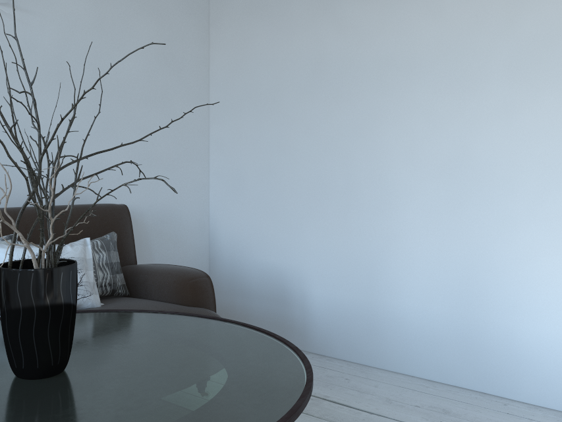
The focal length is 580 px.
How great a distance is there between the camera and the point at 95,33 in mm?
2985

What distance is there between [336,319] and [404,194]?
0.78m

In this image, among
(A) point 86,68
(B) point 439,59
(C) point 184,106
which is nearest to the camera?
(B) point 439,59

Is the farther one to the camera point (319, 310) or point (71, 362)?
point (319, 310)

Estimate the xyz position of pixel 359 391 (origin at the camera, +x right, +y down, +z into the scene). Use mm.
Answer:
(357, 824, 2655)

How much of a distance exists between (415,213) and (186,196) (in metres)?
1.41

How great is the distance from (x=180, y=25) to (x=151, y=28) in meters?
0.22

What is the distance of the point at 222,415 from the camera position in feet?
3.92

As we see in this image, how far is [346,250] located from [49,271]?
1.92 meters

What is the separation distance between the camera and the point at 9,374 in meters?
1.44

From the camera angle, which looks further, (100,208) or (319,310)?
(319,310)

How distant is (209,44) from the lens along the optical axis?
11.9 ft

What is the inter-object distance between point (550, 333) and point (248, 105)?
202cm

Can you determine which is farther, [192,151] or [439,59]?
[192,151]

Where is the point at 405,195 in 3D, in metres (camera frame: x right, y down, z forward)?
(0.61, -0.08, 2.85)

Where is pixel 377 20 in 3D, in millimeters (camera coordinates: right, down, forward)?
(482, -945, 2896)

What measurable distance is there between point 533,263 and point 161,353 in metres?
1.68

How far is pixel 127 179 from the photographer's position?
125 inches

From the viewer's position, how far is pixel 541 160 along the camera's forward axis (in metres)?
2.45

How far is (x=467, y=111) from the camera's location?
2.64 metres

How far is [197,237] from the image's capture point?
3614 mm

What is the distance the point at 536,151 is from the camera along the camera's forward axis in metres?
2.46

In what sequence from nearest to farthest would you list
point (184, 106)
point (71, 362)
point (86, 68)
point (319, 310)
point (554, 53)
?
point (71, 362), point (554, 53), point (86, 68), point (319, 310), point (184, 106)
